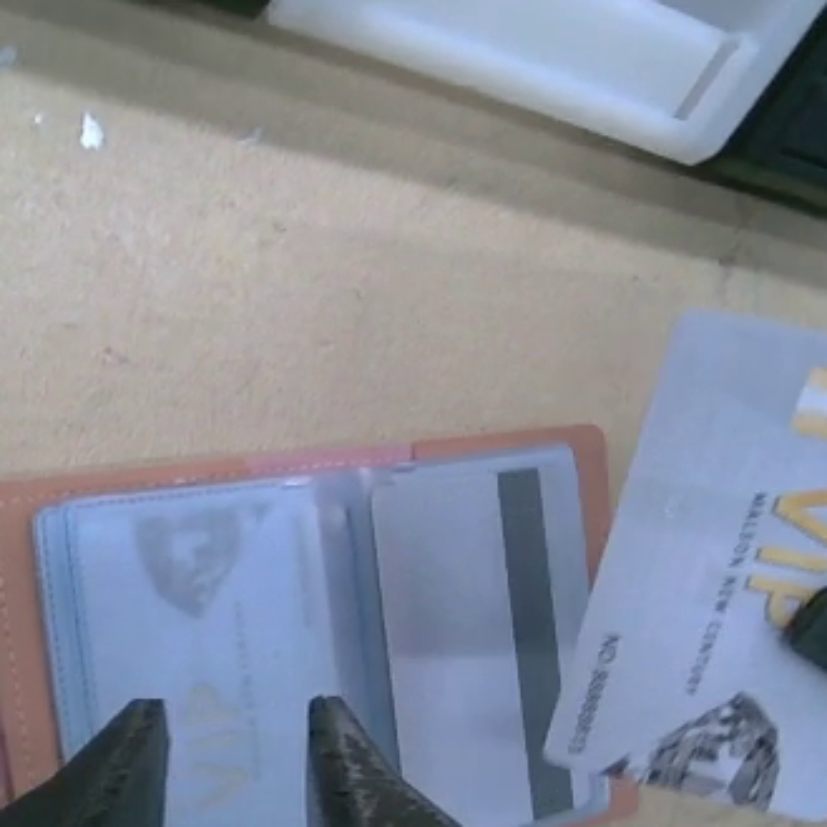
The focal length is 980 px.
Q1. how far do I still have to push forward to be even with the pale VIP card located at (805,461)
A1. 3.8 cm

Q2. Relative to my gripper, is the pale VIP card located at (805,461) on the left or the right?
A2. right

